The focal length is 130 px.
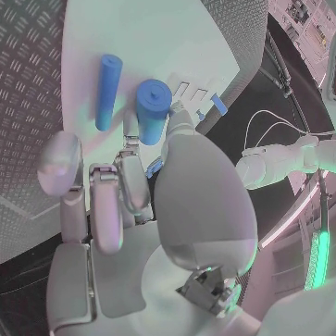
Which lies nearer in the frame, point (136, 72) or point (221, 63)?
point (136, 72)

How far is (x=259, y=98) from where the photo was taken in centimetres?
58.8

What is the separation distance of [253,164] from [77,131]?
1.376 feet

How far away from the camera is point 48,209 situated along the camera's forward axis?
15.2 centimetres

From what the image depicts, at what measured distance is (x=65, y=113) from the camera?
6.8 centimetres

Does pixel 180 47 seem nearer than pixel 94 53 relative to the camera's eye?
No

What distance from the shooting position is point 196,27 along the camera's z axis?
86 millimetres

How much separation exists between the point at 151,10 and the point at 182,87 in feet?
0.263

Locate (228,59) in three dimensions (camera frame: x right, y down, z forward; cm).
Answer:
(11.4, -15.2, 17.9)

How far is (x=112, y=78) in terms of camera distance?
61mm

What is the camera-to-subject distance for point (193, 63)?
127 millimetres

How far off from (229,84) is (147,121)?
31.7 cm

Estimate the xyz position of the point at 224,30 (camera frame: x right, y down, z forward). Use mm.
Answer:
(80, -141, 116)

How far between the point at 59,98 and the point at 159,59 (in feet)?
0.281

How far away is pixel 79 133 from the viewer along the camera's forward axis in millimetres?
92

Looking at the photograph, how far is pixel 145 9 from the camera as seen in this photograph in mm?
51

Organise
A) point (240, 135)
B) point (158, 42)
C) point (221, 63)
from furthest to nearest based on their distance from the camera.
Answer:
1. point (240, 135)
2. point (221, 63)
3. point (158, 42)

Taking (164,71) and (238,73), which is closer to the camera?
(164,71)

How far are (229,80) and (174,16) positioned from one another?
26.5 cm

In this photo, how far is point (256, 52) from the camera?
0.261m

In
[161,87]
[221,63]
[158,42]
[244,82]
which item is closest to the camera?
[158,42]

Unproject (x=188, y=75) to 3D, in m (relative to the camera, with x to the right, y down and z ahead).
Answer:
(0.028, -0.093, 0.140)
